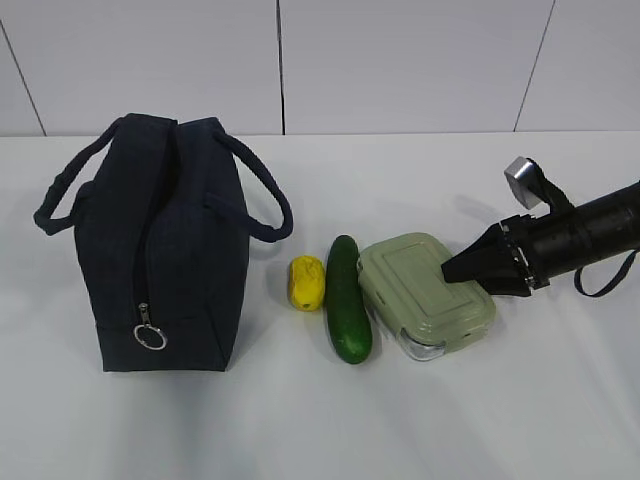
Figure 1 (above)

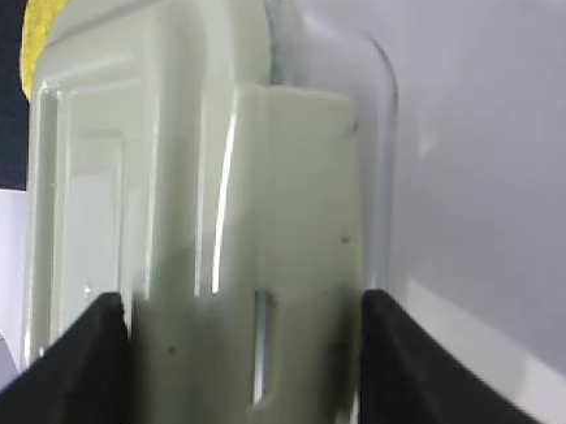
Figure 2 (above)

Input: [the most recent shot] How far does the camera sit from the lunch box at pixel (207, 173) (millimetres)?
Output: ~97 millimetres.
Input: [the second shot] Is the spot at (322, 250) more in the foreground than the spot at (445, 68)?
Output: Yes.
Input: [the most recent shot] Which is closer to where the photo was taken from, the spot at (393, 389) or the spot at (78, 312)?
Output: The spot at (393, 389).
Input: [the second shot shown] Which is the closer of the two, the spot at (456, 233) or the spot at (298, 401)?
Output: The spot at (298, 401).
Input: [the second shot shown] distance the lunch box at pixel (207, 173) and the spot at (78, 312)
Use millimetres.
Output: ~58 millimetres.
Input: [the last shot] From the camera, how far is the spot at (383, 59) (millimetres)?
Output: ~156 millimetres.
